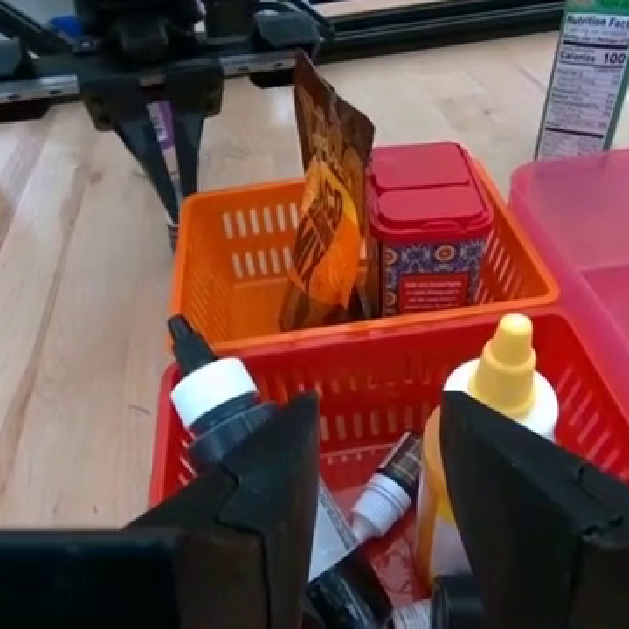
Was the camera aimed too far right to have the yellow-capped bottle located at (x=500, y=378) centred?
no
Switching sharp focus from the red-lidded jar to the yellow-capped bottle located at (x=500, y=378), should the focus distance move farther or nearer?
nearer
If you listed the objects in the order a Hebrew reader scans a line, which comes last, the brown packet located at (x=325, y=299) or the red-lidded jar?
the brown packet
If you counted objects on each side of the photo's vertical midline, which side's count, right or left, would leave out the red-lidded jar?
left
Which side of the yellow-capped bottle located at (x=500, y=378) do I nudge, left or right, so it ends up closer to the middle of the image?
right
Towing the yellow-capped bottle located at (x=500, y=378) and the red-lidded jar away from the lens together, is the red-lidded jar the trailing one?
no
